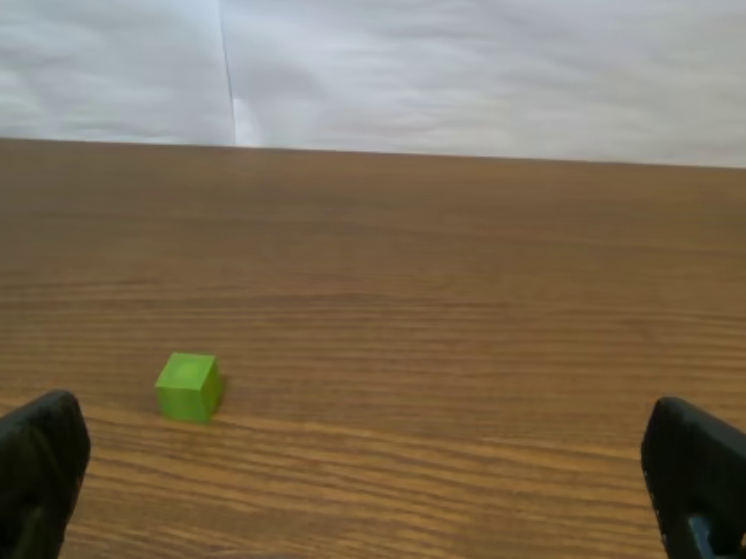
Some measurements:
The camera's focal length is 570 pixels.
Aligning the TCP with the green cube at pixel 187,385 requires a shift to the left.
The forward distance from the fingertips along the gripper's axis to the green cube at pixel 187,385 is 6.3 inches.
